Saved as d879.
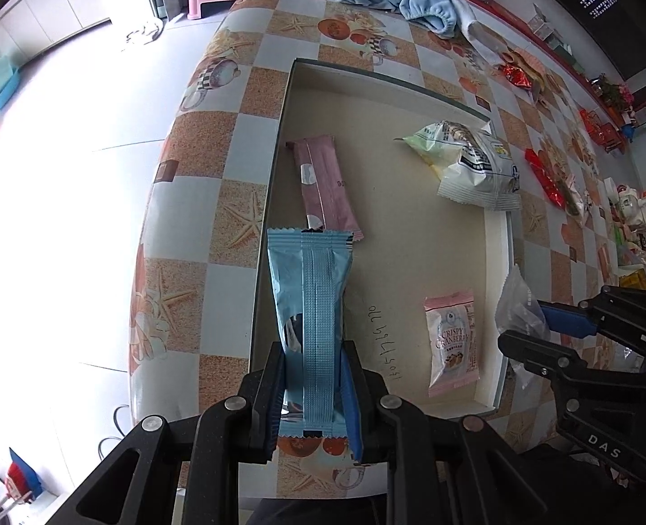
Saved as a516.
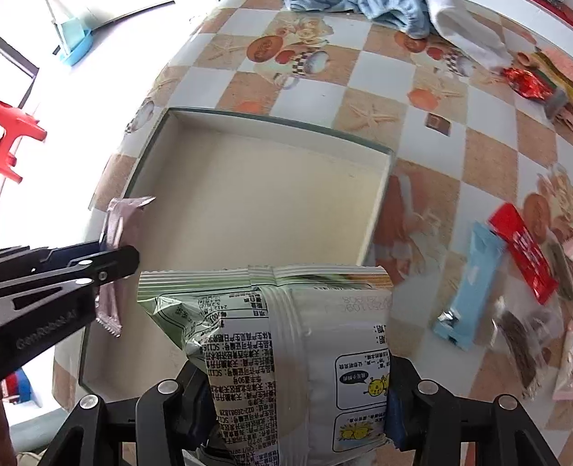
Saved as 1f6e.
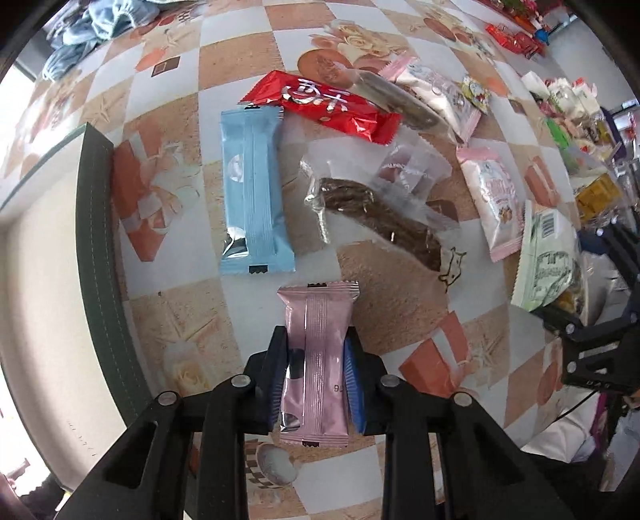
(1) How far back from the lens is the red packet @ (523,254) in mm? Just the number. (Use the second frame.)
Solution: 168
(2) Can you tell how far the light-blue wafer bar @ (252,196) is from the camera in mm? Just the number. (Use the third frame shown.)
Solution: 115
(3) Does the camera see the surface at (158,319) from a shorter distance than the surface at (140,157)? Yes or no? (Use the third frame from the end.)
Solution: Yes.
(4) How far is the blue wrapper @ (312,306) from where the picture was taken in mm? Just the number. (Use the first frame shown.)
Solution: 105
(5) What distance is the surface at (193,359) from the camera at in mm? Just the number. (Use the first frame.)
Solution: 169
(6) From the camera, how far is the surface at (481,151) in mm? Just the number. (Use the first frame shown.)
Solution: 174
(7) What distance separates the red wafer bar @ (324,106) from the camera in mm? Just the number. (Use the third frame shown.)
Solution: 117
